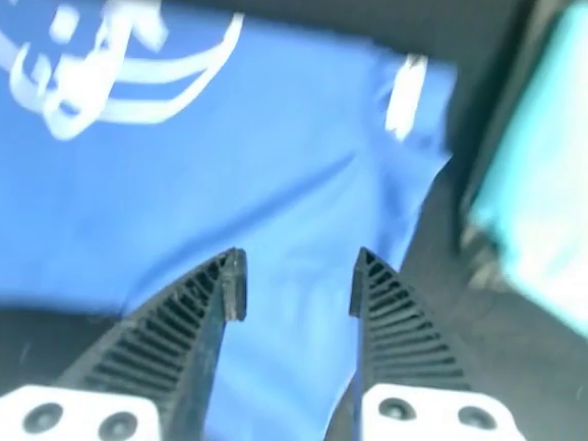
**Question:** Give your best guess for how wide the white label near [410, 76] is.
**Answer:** ~1.5 centimeters

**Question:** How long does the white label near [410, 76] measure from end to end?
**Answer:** ~4.4 centimeters

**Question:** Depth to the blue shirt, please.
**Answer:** ~24.6 centimeters

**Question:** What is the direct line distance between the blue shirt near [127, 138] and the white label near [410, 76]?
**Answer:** ~15.6 centimeters

